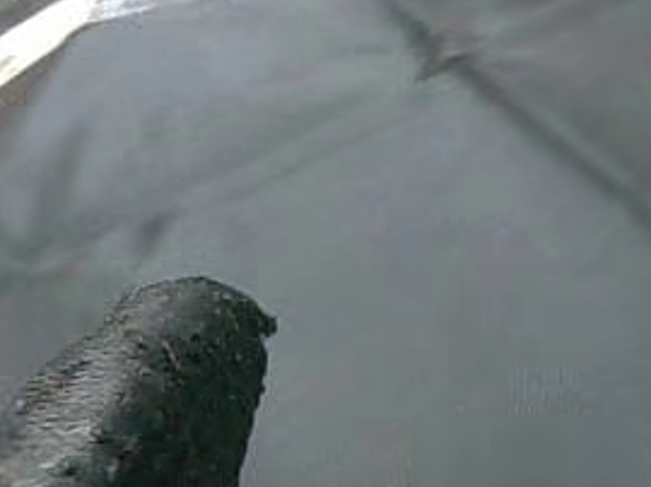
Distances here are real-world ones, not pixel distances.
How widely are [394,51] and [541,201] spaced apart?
0.08 metres

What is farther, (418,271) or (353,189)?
(353,189)

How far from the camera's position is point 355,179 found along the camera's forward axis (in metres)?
0.21

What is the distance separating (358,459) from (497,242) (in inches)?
1.98

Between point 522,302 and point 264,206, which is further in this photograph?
point 264,206

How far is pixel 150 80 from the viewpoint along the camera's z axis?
291 millimetres

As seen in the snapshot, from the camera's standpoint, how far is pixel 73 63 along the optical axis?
12.62 inches

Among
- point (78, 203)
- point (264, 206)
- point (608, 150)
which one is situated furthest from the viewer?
point (78, 203)

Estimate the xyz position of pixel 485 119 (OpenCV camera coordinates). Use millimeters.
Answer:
(35, -27, 214)

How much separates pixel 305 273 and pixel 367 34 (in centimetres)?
9.5

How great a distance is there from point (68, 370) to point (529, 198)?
125mm

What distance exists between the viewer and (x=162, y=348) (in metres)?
0.08

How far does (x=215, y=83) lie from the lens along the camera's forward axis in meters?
0.28

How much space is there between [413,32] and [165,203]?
0.256 ft

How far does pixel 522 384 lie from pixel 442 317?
2.3 centimetres

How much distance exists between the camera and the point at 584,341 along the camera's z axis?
6.10 inches

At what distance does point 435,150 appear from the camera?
21.2 cm

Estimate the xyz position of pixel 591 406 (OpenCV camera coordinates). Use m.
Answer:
(0.040, 0.025, 0.145)

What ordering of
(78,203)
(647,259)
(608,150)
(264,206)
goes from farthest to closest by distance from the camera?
(78,203) > (264,206) > (608,150) > (647,259)

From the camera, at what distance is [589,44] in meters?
0.22

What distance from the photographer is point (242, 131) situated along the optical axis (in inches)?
9.82

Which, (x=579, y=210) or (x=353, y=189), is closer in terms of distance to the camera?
(x=579, y=210)

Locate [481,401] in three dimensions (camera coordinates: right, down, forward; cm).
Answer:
(2.5, 2.5, 15.4)
